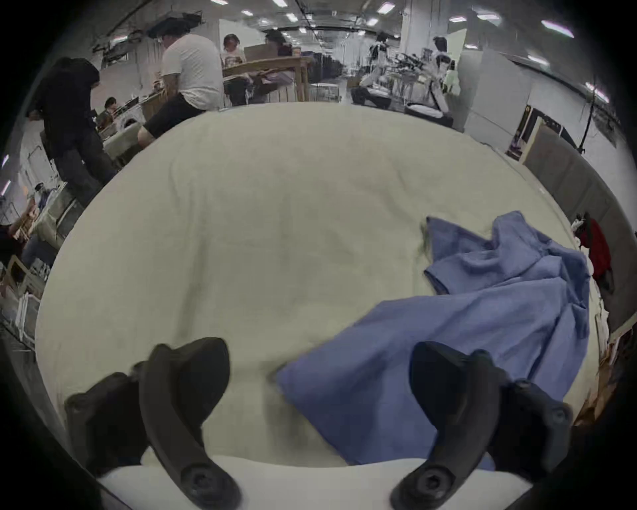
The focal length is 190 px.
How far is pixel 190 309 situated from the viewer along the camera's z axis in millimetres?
139

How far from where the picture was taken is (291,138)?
351mm

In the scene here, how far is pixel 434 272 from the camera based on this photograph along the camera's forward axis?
164mm

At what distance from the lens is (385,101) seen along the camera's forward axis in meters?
2.372

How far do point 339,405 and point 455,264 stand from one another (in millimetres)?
175

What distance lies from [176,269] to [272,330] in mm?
125

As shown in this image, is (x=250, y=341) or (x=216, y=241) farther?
(x=216, y=241)

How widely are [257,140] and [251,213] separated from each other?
0.249 m

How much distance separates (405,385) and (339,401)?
52 millimetres

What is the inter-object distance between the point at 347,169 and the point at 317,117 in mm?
351

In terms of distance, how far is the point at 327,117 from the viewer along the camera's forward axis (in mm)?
468

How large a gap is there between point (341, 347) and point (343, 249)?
0.304ft

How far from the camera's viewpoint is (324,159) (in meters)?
0.292

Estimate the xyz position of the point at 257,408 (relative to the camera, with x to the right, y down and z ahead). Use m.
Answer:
(-0.043, 0.107, 0.100)

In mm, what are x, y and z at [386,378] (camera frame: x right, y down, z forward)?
(50, 91, 114)

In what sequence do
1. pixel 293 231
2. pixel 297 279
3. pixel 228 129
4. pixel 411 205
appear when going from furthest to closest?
pixel 228 129
pixel 411 205
pixel 293 231
pixel 297 279

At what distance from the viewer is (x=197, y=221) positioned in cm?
20.2

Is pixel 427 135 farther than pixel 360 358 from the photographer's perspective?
Yes

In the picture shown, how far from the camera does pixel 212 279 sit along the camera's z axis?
0.517 feet

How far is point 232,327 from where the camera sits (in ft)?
0.438

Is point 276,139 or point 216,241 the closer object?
point 216,241

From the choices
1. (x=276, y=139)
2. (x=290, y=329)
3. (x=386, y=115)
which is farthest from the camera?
(x=386, y=115)

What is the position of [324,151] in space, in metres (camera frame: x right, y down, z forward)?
(0.010, -0.191, 0.312)
